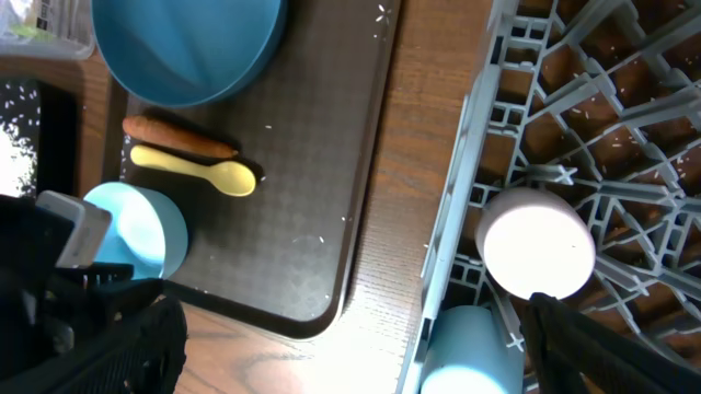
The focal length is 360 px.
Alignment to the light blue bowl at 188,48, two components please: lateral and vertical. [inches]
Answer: Needs 6.5 in to the left and 2.3 in up to point at the light blue bowl at 188,48.
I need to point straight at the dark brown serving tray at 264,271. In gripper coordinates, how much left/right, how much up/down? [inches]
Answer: The in-plane displacement from the gripper axis to the dark brown serving tray at 264,271 amounts to 3.4 in to the left and 5.9 in down.
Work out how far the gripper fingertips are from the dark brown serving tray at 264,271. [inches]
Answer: Distance is 11.1 in.
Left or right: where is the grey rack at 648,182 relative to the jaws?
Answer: Looks like right.
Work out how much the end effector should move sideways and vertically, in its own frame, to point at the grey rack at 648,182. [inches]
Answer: In the gripper's frame, pointing the fingers straight at the grey rack at 648,182 calls for a shift of 8.9 in to the right and 1.2 in down.
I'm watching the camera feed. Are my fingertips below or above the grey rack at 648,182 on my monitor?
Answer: In the picture, the fingertips are below the grey rack at 648,182.
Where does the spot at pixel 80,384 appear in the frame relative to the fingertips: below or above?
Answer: The spot at pixel 80,384 appears below the fingertips in the frame.
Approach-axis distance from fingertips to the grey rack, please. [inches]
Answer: 6.9 in.
